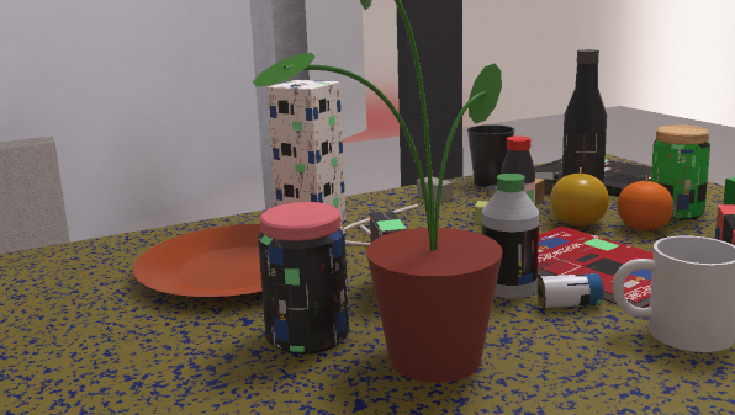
<question>What's farther from the viewpoint: the cup at (x=488, y=152) or the box at (x=307, y=143)?</question>
<answer>cup</answer>
<question>If you measured from the camera, would the surface at (x=273, y=40) or the surface at (x=619, y=181) be closer?</question>
<answer>surface at (x=619, y=181)</answer>
<question>dist the surface at (x=585, y=358) to the cup at (x=488, y=152) (cm)? Round it.</question>
<answer>56</answer>
